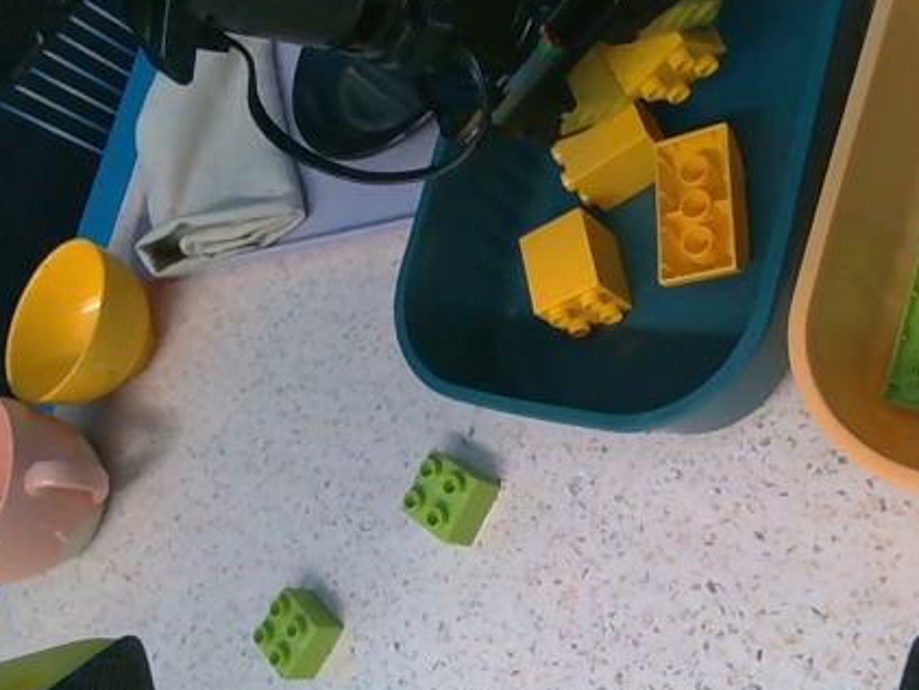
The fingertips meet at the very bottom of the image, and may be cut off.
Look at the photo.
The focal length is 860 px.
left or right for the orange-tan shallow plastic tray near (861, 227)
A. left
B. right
B
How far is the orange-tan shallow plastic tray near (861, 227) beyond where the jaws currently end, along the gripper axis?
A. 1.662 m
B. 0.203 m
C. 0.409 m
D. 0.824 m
B
